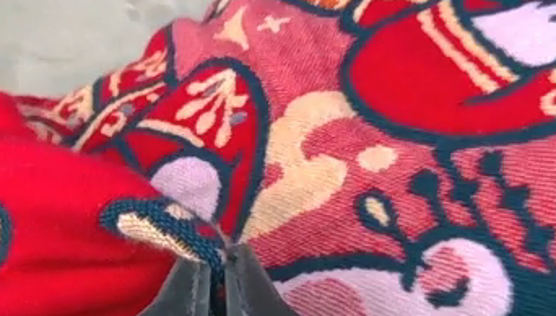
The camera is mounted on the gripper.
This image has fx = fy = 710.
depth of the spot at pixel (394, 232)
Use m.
0.160 metres.
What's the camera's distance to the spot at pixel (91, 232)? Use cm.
15.8 centimetres.
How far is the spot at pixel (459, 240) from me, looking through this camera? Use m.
0.156 metres.
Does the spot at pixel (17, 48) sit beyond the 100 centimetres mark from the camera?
Nope.
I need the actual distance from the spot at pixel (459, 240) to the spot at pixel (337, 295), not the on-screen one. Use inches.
1.1 inches.
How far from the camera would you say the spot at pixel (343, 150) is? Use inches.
6.7 inches.
